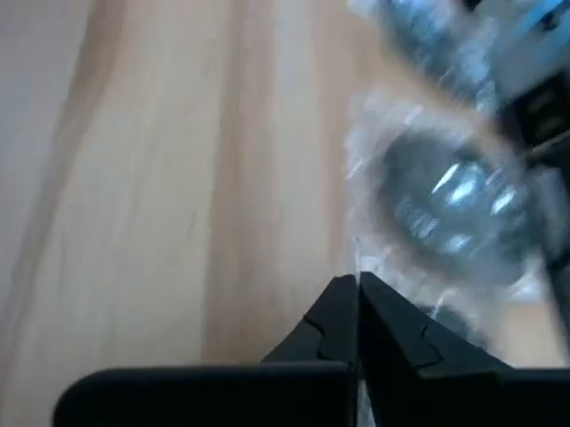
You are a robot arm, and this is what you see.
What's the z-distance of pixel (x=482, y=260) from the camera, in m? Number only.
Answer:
0.175
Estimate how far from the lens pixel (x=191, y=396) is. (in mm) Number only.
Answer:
36
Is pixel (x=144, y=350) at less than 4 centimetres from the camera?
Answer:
no
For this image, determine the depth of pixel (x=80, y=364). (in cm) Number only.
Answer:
9.2
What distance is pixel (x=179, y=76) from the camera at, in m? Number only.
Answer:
0.140
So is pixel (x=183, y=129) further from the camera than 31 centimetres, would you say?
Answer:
no
